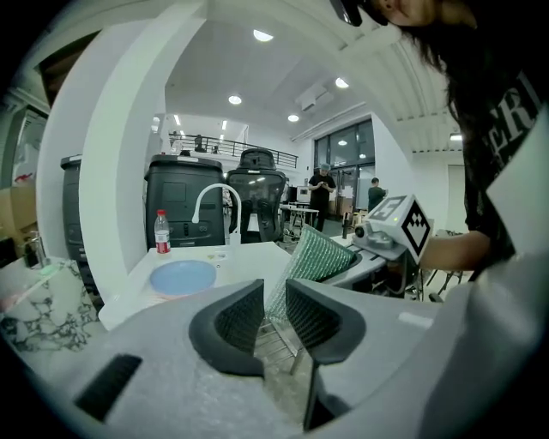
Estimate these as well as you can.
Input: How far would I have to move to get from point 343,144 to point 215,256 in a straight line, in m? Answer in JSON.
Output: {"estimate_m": 6.710}
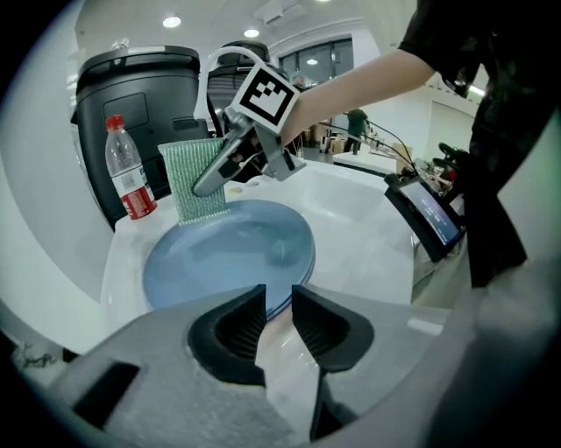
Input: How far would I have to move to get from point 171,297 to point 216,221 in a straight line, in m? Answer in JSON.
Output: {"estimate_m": 0.156}
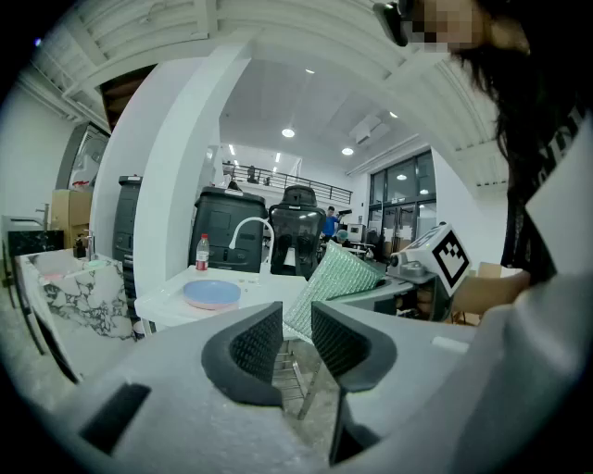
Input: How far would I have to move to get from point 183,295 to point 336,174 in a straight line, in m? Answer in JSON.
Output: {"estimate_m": 7.640}
